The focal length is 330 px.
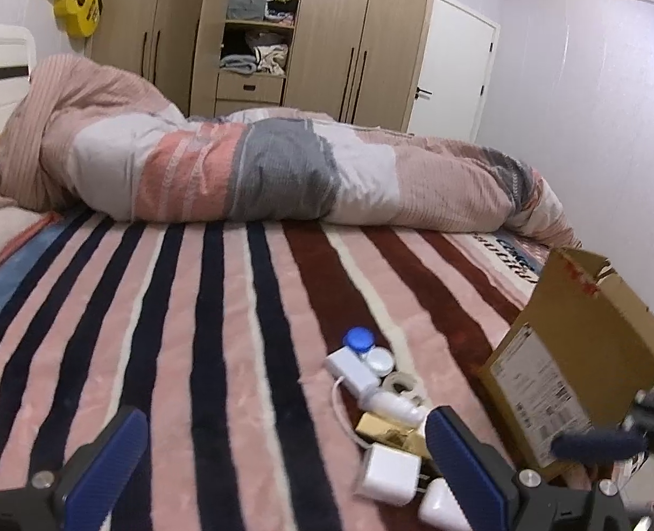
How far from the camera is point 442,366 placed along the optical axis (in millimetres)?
347

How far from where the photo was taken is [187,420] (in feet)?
0.757

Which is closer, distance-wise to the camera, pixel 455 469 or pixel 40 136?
pixel 455 469

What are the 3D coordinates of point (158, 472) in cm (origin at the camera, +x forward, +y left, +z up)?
(18.5, 12.3, -15.1)

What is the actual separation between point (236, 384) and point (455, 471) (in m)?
0.235

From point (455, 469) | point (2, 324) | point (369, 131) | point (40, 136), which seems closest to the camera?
point (455, 469)

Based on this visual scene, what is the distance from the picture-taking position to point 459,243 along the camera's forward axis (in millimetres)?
707

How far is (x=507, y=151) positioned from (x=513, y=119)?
311mm

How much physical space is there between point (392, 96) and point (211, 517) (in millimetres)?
2364

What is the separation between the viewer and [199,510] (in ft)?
0.558

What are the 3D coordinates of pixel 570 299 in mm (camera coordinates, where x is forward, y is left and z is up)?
(224, -210, -20)

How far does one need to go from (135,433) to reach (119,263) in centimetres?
40.0

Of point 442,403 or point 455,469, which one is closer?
point 455,469

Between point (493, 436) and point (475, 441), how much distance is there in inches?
10.11

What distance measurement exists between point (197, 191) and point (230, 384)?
35.4cm

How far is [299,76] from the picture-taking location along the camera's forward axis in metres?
1.842

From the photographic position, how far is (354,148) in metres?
0.666

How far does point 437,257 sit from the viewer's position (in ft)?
1.978

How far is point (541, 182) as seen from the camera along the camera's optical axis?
0.806 m

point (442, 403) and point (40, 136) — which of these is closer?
point (442, 403)

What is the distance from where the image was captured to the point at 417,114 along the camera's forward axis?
2.653m

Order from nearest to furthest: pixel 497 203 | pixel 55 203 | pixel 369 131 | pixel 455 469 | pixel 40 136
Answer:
pixel 455 469, pixel 40 136, pixel 55 203, pixel 497 203, pixel 369 131

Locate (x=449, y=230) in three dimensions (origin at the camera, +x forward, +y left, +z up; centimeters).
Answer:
(74.4, -29.1, 8.8)
